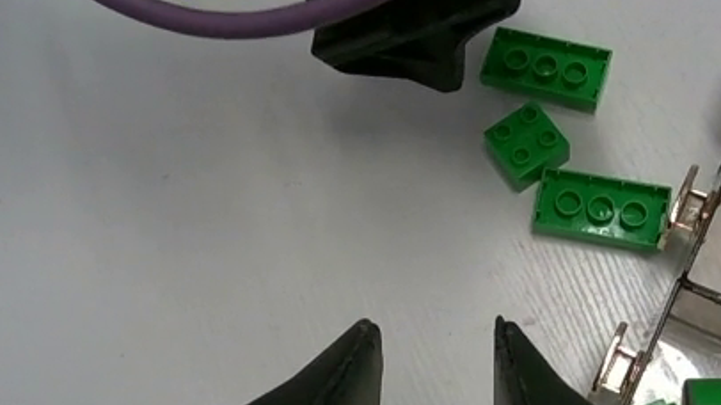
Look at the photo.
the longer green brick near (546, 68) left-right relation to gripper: right
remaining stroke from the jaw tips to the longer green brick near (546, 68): 233 millimetres
